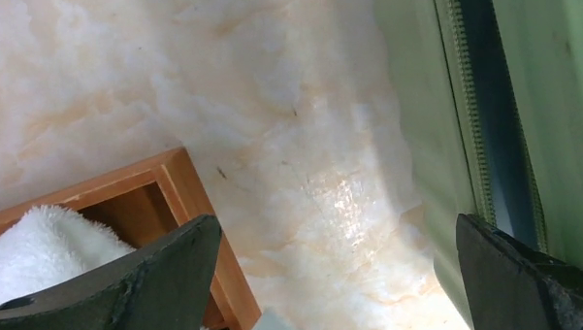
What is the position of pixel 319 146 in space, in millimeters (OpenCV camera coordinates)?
(17, -11, 250)

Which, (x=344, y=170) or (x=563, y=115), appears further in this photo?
(x=344, y=170)

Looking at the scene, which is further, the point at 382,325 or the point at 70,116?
the point at 382,325

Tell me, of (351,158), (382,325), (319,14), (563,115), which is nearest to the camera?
(563,115)

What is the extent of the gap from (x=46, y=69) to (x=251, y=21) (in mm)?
111

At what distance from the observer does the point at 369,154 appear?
0.253m

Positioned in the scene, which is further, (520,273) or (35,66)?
(35,66)

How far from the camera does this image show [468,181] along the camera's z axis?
125mm

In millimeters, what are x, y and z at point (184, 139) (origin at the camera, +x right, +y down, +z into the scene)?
(-60, -15, 246)

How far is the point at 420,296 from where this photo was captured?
0.279 m

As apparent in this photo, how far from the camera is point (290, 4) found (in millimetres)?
230

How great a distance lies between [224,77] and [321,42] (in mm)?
58

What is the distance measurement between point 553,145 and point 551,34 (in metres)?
0.026

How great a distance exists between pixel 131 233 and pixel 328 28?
164 millimetres

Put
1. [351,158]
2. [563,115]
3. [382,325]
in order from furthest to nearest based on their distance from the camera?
[382,325] → [351,158] → [563,115]

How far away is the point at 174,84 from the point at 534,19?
19.3cm

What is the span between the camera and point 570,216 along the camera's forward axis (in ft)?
0.311

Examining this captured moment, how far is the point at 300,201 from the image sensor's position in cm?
25.8

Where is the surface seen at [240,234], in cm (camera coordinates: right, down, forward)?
(-3.1, 4.2, 26.1)

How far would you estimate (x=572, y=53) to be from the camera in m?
0.080

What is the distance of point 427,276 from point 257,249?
11.5 centimetres

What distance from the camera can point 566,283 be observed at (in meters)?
0.077

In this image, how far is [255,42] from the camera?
23.4 cm
